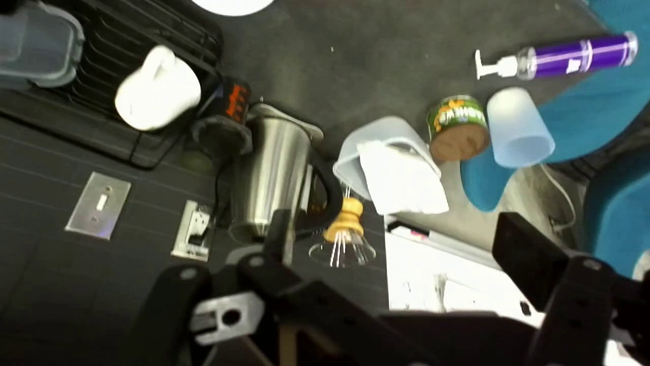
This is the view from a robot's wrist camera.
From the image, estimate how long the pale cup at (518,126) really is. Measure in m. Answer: Around 0.143 meters, longest side.
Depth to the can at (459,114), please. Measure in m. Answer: It's about 0.662 meters away.
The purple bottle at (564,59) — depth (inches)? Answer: Maybe 22.3 inches.
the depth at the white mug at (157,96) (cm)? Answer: 58.1 centimeters.
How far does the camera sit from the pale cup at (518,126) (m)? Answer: 0.621 meters from the camera.
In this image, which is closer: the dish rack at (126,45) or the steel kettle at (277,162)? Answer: The closer one is the dish rack.
